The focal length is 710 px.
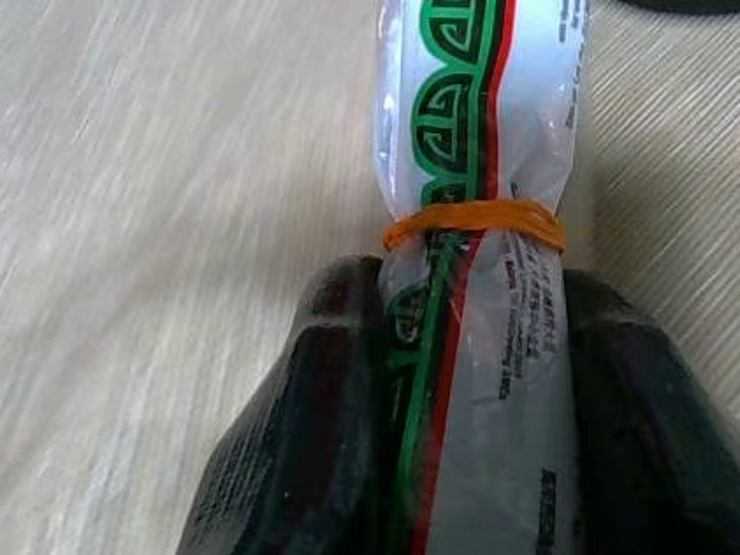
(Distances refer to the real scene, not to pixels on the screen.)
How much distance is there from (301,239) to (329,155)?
2.1 centimetres

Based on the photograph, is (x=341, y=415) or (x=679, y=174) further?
(x=679, y=174)

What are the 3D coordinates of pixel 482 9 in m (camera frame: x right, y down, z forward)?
(0.015, -0.036, 0.093)

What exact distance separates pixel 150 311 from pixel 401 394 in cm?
8.0

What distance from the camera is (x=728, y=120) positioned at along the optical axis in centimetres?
13.4

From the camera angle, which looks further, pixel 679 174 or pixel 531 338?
pixel 679 174

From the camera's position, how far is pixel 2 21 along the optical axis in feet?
0.773

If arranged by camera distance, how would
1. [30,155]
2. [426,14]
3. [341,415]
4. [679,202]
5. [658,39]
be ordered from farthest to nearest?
[30,155]
[658,39]
[679,202]
[426,14]
[341,415]

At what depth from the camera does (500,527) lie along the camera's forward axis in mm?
66

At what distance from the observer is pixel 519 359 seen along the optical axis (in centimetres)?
7.3

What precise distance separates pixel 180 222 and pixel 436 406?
3.76 inches

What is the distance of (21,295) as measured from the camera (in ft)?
0.505

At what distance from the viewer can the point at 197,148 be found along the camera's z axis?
162mm

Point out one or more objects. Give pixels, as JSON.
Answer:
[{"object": "orange rubber band", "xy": [489, 216]}]

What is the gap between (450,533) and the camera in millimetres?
65

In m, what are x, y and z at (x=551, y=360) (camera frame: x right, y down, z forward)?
(0.019, 0.009, 0.074)

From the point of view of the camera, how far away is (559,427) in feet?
0.233

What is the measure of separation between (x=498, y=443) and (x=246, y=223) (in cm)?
8.9
